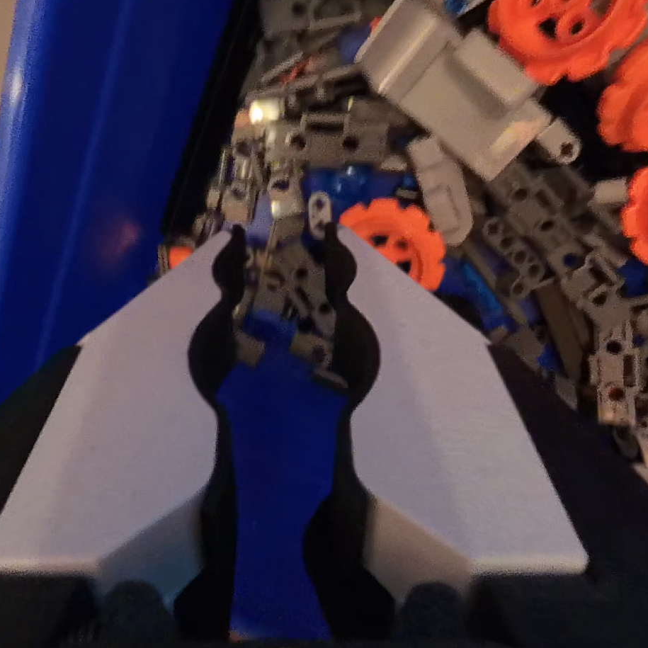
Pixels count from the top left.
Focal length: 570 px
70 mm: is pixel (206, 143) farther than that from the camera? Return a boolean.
True
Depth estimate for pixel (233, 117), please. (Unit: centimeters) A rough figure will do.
18
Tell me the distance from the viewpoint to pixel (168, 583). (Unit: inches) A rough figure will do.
3
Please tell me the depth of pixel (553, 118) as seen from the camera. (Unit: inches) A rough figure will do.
7
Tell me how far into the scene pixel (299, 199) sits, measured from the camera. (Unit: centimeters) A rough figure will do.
19
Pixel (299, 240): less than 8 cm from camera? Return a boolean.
False
